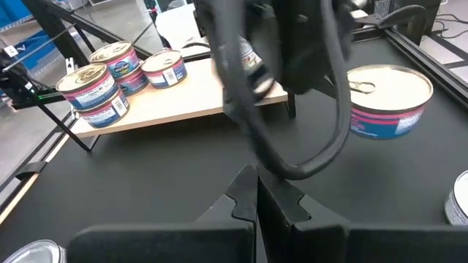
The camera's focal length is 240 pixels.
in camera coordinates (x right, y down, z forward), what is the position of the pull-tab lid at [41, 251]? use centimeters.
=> (-22.6, 13.9, 27.5)
